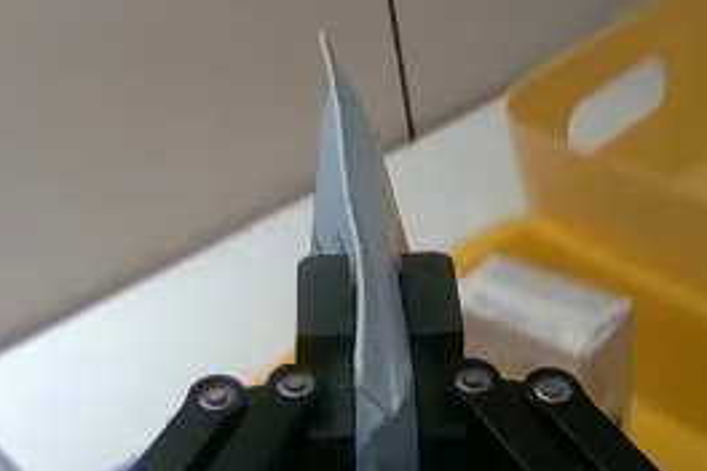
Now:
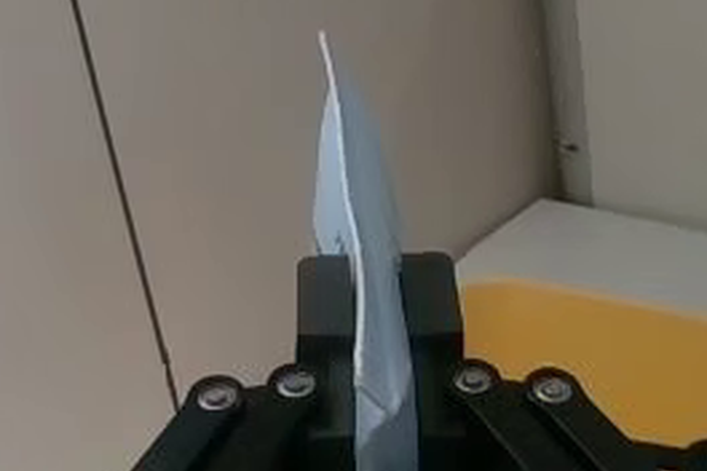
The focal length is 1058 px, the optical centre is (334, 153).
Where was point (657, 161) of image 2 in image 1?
out of view
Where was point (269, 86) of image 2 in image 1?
out of view
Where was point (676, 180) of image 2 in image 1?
out of view
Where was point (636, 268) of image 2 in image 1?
out of view
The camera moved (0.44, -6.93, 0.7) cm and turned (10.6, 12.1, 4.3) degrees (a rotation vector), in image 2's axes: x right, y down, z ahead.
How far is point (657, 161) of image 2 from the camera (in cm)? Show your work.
Match in image 1: out of view, so can't triangulate
Depth by eye ≈ 86.3 cm
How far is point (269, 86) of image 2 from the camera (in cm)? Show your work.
Match in image 1: out of view, so can't triangulate
Depth by eye ≈ 66.7 cm
